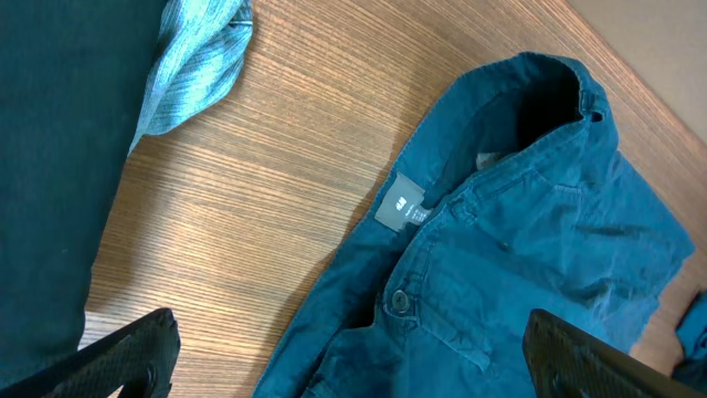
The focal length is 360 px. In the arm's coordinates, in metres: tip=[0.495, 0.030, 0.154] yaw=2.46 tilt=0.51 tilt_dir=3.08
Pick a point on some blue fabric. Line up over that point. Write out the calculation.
Blue fabric: at (207, 25)
Spot straight below the gripper: (252, 210)
Offset right in the picture: about -0.026 m
Offset up in the picture: about 0.103 m
Picture right, in the arm's axes = (cos(yaw), sin(yaw)) = (cos(2.46), sin(2.46)) = (-0.777, 0.630)
Picture up, in the arm's axes = (-sin(yaw), cos(yaw)) = (-0.630, -0.777)
Move = offset right * picture right + offset up * picture up = -0.026 * (-0.777, 0.630) + 0.103 * (-0.630, -0.777) = (-0.045, -0.096) m
Target = tip + move = (0.495, 0.030) + (-0.045, -0.096) = (0.450, -0.066) m
Distance to move = sqrt((-0.045)^2 + (-0.096)^2) = 0.106 m
Lined up before moving (within 0.02 m)? 0.106 >= 0.02, so no
